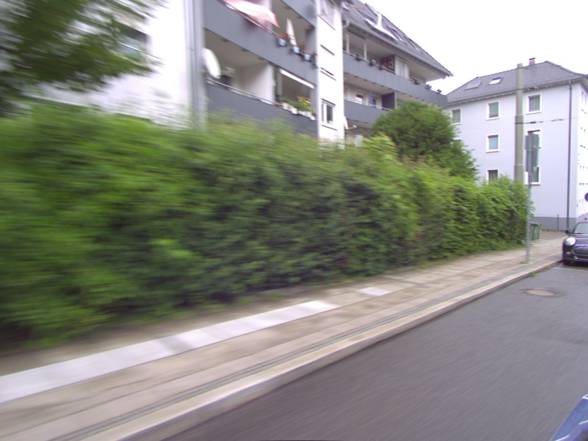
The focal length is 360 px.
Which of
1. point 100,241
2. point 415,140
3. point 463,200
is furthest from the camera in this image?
point 415,140

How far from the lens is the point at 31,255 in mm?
3540

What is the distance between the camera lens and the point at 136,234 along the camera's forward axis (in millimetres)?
4412

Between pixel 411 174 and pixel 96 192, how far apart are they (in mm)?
6946

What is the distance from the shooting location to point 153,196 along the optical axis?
4341mm

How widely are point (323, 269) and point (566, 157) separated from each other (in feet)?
113

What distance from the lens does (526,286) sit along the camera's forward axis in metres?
7.62

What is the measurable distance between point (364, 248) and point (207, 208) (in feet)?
12.7

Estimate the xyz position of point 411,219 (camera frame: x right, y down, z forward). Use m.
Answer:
(2.74, -0.01, 8.40)

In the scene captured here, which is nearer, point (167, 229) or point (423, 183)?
point (167, 229)

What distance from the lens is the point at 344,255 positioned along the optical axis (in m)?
7.41

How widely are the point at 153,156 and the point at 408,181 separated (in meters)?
6.17

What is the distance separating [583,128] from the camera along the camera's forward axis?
31328 mm

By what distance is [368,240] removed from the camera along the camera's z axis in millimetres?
7592

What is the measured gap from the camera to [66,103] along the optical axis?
14.6ft

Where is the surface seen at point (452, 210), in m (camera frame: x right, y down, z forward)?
(4.67, -0.27, 10.61)

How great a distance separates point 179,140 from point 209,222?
44.2 inches

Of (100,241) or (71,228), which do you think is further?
(100,241)

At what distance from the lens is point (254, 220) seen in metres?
5.69

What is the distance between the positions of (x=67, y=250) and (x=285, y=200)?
330 cm

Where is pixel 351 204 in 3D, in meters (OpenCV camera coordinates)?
(1.17, -0.30, 7.34)

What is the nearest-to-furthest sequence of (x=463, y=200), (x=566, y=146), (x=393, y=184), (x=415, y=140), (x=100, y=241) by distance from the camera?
1. (x=100, y=241)
2. (x=393, y=184)
3. (x=463, y=200)
4. (x=415, y=140)
5. (x=566, y=146)

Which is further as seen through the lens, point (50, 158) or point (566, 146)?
point (566, 146)
